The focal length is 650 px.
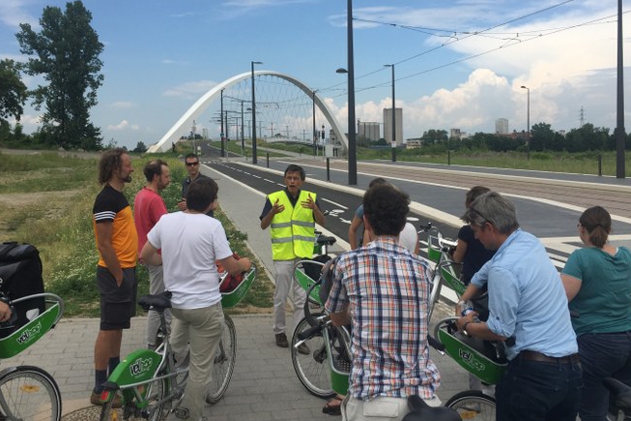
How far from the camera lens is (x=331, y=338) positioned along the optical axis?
14.3 feet

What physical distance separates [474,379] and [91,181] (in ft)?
127

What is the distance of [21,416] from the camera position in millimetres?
4034

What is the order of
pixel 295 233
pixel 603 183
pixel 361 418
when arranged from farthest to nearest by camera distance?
pixel 603 183, pixel 295 233, pixel 361 418

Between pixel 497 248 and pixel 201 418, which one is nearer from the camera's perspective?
pixel 497 248

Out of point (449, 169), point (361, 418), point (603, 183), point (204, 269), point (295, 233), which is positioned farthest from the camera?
point (449, 169)

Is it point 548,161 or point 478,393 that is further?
point 548,161

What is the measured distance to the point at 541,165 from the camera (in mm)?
40240

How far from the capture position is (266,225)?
6542mm

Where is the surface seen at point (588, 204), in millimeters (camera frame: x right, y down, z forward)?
(8076, -172, 19049)

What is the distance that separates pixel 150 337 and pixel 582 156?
5810 centimetres

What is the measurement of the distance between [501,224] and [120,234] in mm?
2935

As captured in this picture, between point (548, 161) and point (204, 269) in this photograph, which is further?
point (548, 161)

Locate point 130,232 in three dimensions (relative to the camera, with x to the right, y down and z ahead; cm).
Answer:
(-141, 17, 494)

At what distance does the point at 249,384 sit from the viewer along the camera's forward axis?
5.55 m

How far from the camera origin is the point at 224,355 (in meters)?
5.29

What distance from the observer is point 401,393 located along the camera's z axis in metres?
2.72

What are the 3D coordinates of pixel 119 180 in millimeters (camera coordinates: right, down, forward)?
(-1485, -227, 4893)

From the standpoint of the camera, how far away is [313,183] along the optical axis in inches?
1208

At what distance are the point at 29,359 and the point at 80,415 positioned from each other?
64.5 inches

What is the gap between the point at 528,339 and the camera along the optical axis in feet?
9.96

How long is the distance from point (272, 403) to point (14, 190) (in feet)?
111

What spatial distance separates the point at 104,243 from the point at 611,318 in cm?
337
